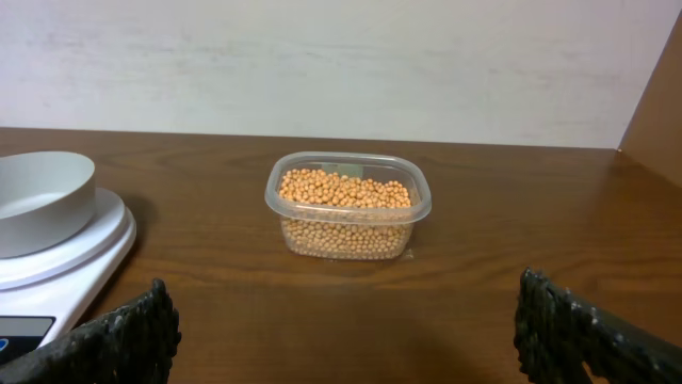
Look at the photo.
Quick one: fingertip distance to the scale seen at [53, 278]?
Something like 30.3cm.
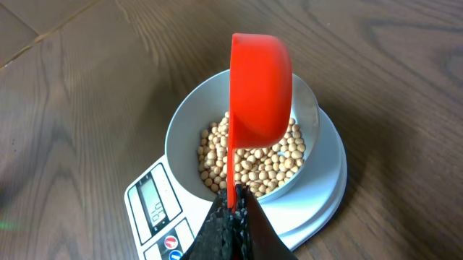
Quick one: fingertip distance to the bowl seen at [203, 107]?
Something like 13.6cm.
